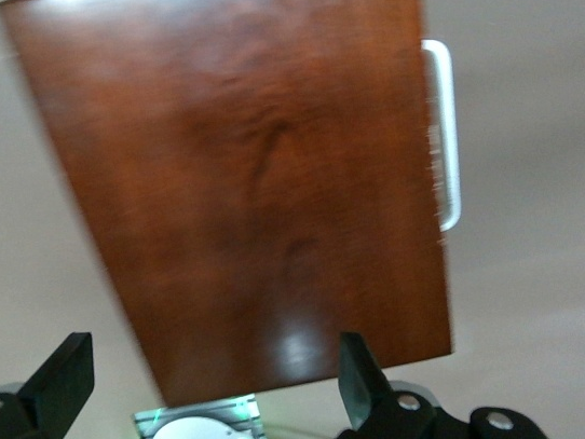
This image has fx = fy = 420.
Q: Where is the handle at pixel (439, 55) vertically relative to where my hand is pointing, in the wrist camera image? Answer in a sentence.
A: Nudge it 17.9 centimeters up.
Q: Please estimate how far the handle lies ahead of the gripper tips along its pointing axis. Tell me briefly.
A: Approx. 31.5 centimeters.
Q: Left/right offset of the handle with respect to the end effector? Tell me briefly.
A: 22.8 centimeters right, approximately.
